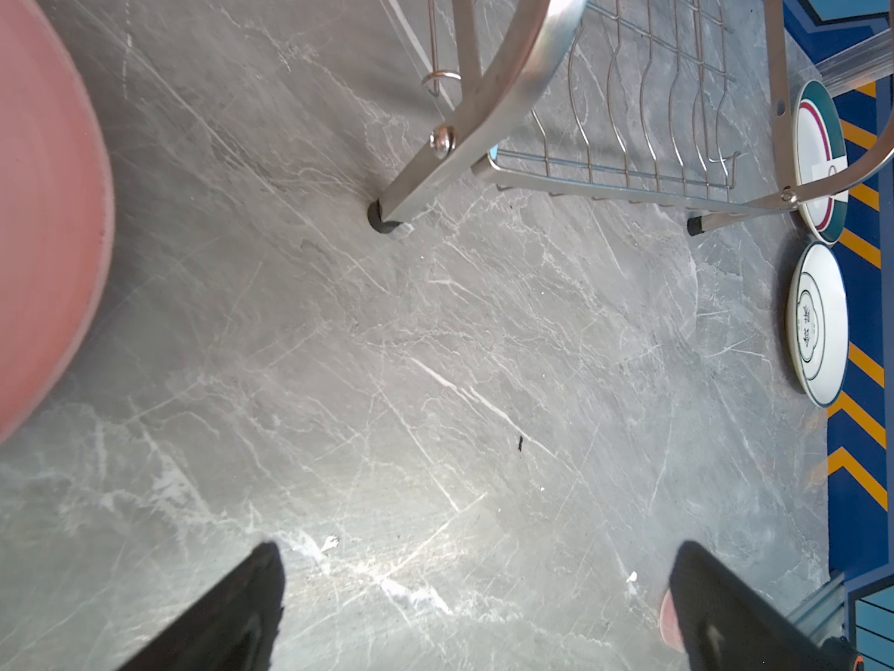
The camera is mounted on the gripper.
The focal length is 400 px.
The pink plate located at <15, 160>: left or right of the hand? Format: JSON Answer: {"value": "left"}
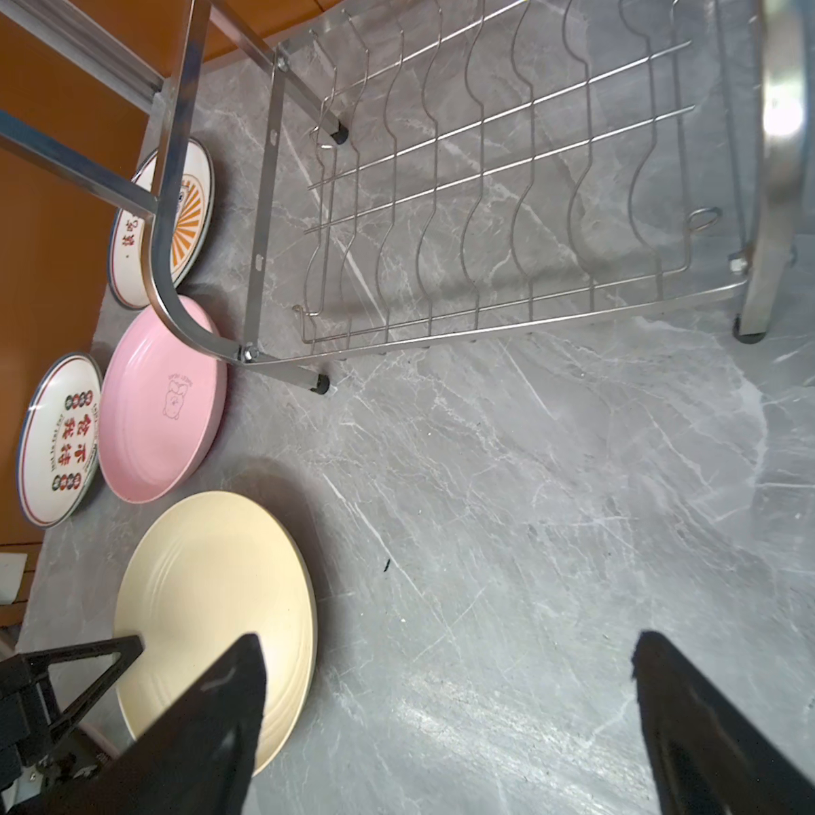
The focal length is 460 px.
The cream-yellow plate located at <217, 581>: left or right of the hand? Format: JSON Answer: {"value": "left"}
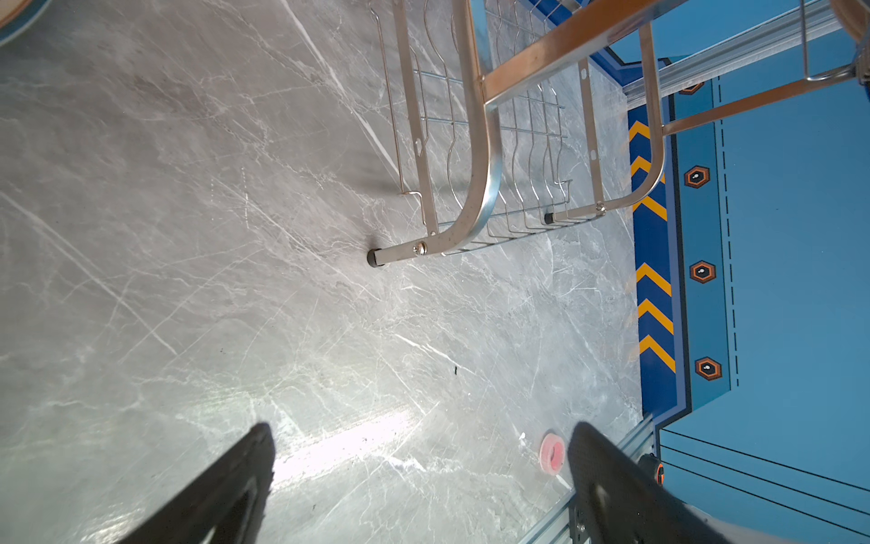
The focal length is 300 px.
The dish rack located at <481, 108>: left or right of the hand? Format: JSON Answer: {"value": "right"}
